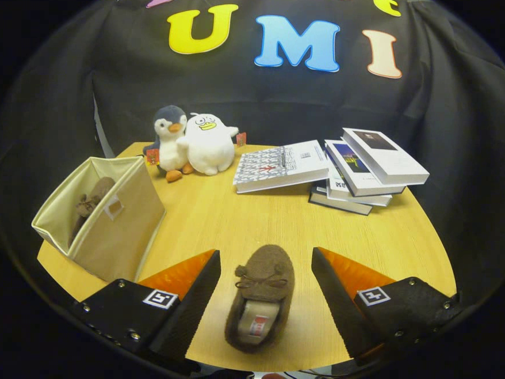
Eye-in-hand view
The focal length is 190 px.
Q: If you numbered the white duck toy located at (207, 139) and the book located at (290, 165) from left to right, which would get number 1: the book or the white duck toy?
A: The white duck toy
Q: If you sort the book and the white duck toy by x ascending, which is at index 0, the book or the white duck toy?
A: The white duck toy
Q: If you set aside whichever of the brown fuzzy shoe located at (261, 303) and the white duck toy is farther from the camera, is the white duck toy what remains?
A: No
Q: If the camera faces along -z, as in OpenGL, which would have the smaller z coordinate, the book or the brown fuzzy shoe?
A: The book
